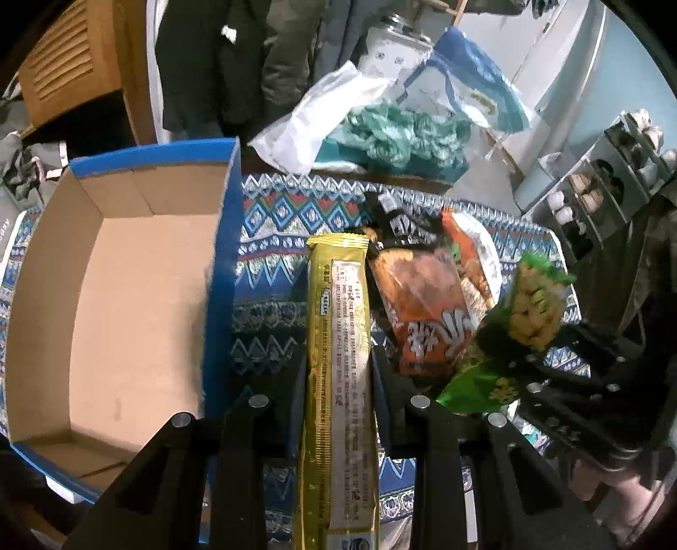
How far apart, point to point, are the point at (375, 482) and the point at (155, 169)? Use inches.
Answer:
~11.9 in
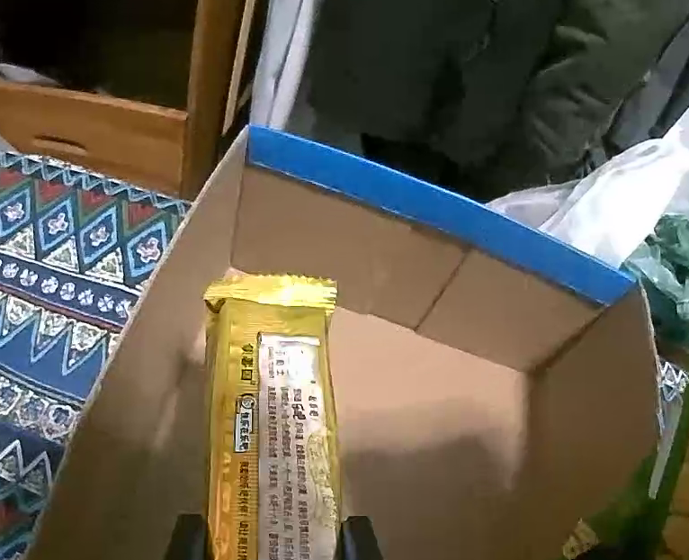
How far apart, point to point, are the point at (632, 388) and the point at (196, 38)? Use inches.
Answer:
~22.7 in
